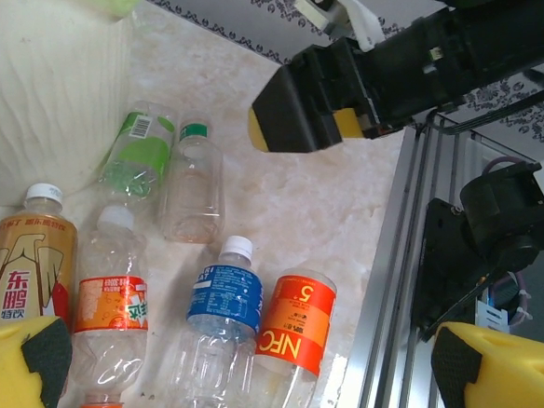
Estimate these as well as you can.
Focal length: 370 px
To shift a zoomed-in viewing window from the blue-labelled bottle at x=210, y=383 over to the orange NFC bottle at x=294, y=331, would the window move left or right?
=> Right.
Would a coin placed midway between the blue-labelled bottle at x=210, y=383 and the orange NFC bottle at x=294, y=331 be on the right of the orange NFC bottle at x=294, y=331 in the photo?
=> No.
